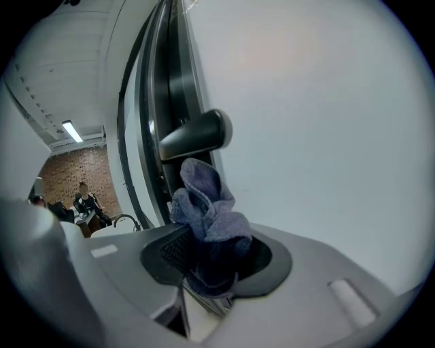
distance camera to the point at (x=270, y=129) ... 4 in
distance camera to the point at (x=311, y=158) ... 3 in
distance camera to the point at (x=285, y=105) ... 3 in
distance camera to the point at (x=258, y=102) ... 4 in
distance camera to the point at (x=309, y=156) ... 3 in
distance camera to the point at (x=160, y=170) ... 6 in
